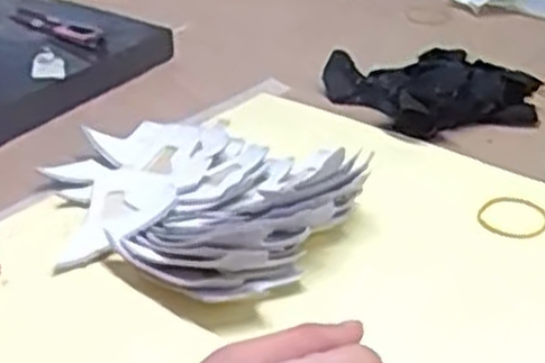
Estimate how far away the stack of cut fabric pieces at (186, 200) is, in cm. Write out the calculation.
Edges: (41, 169), (334, 226)
Real size ≈ 16.4 cm
Apparent size = √((334 - 41)² + (226 - 169)²) = 298 px
Focal length ≈ 890 px
Depth = focal length × real size / apparent size = 890 × 16.4 / 298 = 49.0 cm
